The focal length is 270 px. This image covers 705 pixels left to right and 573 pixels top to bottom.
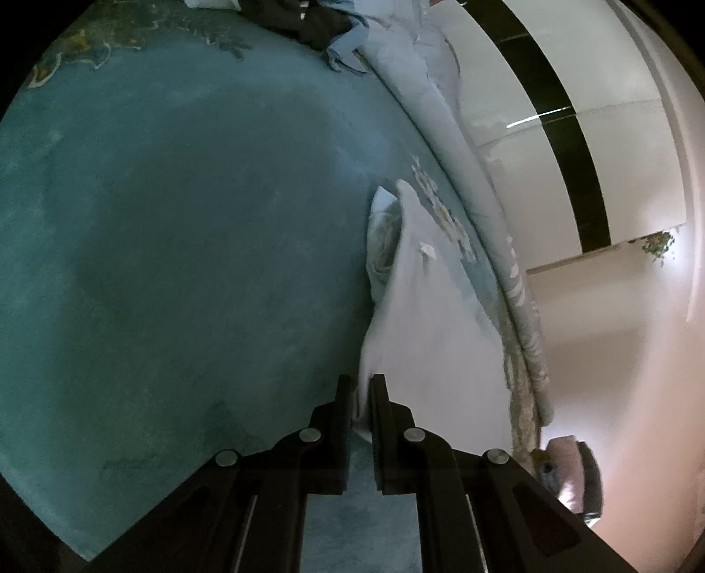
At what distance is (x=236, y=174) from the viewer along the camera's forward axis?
0.396 feet

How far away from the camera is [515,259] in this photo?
0.611 m

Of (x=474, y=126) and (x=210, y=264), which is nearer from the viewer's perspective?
(x=210, y=264)

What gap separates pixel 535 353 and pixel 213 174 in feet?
3.005

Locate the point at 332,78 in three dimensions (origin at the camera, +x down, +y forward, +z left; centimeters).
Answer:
(-28.7, 24.8, 2.9)

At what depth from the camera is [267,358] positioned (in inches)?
4.48

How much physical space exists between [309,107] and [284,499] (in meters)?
0.264

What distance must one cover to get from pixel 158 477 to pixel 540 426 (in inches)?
53.56

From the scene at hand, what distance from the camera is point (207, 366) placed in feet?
0.300

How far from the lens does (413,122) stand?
1.463ft

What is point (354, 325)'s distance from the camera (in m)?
0.163

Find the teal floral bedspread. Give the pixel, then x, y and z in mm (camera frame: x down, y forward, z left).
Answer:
(176, 243), at (-26, 91, 74)

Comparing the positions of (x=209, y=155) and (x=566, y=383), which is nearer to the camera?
(x=209, y=155)

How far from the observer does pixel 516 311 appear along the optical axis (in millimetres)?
644

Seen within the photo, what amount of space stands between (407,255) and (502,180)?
1821 mm

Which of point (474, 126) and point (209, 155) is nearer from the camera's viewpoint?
point (209, 155)

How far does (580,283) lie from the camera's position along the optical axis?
257.9cm

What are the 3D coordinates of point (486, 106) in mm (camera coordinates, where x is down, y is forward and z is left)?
(-1256, 1195, -813)

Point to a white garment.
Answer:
[422,334]
